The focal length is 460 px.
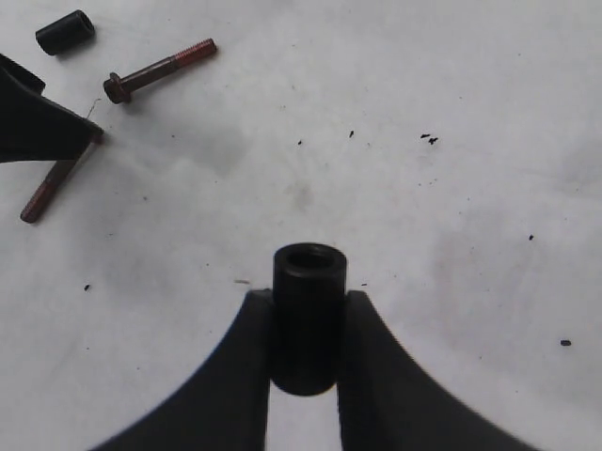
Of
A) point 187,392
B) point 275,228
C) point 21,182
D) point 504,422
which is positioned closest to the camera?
point 187,392

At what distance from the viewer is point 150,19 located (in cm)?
30.0

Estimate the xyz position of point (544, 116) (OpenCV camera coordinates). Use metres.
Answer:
(0.122, -0.046, 0.237)

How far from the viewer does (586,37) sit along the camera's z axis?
0.242m

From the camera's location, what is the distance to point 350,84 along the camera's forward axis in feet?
0.859

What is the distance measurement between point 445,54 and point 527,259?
11.8 cm

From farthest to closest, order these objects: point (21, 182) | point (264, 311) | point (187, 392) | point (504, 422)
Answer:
point (21, 182) → point (504, 422) → point (264, 311) → point (187, 392)

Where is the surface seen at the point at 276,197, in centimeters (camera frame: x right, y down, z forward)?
(-1.6, -0.5, 25.5)

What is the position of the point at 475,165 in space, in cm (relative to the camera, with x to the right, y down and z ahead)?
(8.8, -2.1, 23.7)

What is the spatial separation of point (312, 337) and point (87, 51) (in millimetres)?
277

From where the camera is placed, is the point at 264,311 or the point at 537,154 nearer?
the point at 264,311

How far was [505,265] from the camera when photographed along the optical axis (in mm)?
224

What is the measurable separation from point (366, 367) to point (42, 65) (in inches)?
12.51

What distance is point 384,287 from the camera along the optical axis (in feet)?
0.762

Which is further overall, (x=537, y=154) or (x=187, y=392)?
(x=537, y=154)

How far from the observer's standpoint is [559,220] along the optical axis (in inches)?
8.81

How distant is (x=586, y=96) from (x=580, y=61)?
0.064 ft

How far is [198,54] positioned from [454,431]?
0.266 meters

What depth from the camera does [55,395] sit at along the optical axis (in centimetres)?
25.2

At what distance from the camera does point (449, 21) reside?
0.259 m

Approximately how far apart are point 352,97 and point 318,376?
182mm

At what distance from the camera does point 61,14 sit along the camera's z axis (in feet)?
1.039

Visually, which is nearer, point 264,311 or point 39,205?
point 264,311
